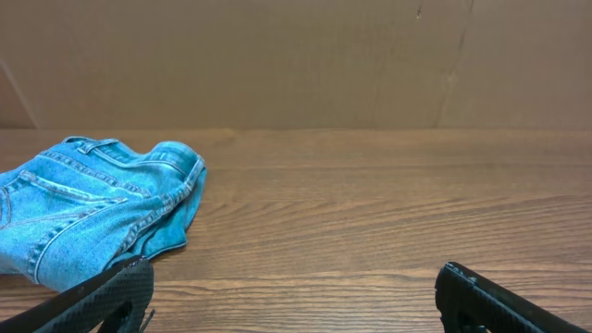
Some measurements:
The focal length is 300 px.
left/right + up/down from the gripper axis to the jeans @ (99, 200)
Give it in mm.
Move 203 mm to the left and 93 mm down.
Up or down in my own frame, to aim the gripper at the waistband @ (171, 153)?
Move the gripper down.
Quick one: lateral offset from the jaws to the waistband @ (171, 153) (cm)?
Should be 15.3 cm to the left.
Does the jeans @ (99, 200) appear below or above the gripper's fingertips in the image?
In the image, the jeans @ (99, 200) is above the gripper's fingertips.
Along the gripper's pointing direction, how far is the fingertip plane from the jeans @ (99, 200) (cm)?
Roughly 18.9 cm ahead of the tips.
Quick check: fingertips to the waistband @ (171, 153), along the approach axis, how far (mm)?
265 mm from the fingertips.
